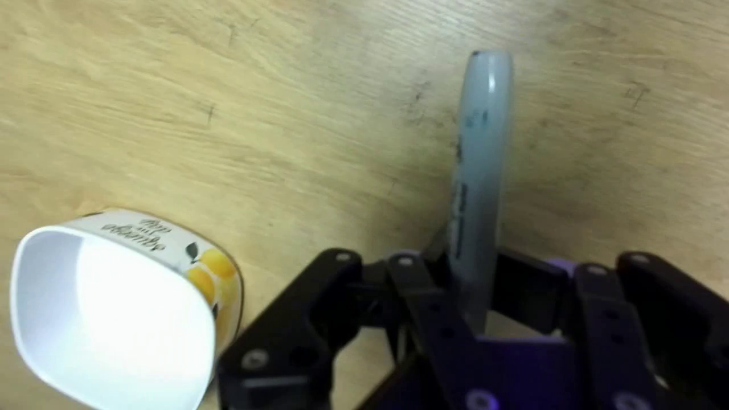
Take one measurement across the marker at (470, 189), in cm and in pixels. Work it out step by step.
Actual size ≈ 1.5 cm
Endpoints: (453, 188), (500, 193)
Apparent size = √((500 - 453)² + (193 - 188)²) = 47 px
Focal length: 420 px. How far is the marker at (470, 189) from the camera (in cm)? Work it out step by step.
Depth = focal length × actual size / apparent size = 420 × 1.5 / 47 = 13.4 cm
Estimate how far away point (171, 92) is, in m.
0.326
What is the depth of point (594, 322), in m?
0.091
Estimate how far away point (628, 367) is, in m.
0.079
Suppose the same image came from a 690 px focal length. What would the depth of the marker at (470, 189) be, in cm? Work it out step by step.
Depth = focal length × actual size / apparent size = 690 × 1.5 / 47 = 22.0 cm
